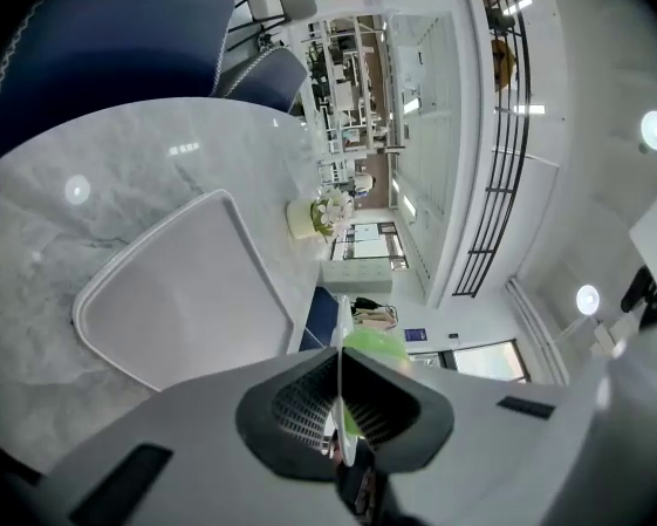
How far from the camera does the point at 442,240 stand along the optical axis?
8.977ft

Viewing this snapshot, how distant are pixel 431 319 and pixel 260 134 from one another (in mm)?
4032

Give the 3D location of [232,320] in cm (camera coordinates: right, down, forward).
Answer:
(-16.5, 9.8, 27.8)

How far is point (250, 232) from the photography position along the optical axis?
35.6 centimetres

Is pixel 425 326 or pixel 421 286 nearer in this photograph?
pixel 425 326

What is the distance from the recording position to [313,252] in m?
0.788

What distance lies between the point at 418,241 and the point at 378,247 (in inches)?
48.99

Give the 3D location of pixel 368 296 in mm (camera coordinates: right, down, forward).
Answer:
(938, 809, 4081)

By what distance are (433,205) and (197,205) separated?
4.048 m

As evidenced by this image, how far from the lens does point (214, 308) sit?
0.245 m

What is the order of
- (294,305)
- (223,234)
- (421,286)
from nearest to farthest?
(223,234) → (294,305) → (421,286)

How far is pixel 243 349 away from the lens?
0.962 ft

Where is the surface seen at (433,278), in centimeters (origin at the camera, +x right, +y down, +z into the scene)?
(212.8, 31.3, 323.2)

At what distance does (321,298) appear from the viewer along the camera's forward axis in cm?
107.3

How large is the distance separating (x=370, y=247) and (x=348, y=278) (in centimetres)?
164.7

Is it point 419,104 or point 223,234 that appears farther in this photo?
point 419,104

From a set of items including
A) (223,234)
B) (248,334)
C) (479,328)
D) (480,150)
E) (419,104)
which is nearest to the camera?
(223,234)

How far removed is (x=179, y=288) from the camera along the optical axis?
19.0 cm

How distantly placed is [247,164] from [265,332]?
1.204ft

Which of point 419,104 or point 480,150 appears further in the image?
point 419,104

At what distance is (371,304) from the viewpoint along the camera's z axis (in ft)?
11.423

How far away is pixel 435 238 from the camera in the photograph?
3.393 meters

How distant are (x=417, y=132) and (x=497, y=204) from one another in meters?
2.536
